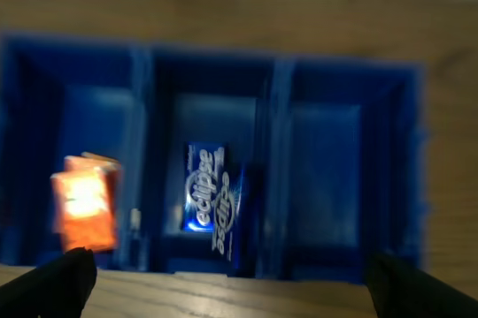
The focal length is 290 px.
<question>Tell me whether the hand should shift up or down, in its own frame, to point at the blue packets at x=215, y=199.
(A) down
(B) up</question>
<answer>(A) down</answer>
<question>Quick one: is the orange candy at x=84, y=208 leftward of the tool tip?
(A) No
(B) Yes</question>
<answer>(B) Yes</answer>
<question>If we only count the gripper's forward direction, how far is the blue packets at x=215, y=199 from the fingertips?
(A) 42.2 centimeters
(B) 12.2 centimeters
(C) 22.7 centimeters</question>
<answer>(B) 12.2 centimeters</answer>
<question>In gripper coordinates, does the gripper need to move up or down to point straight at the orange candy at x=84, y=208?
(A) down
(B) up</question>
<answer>(A) down</answer>
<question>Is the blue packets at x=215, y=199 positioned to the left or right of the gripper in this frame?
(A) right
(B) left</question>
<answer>(B) left</answer>
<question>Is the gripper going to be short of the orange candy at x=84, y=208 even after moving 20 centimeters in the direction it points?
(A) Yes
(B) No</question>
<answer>(B) No</answer>
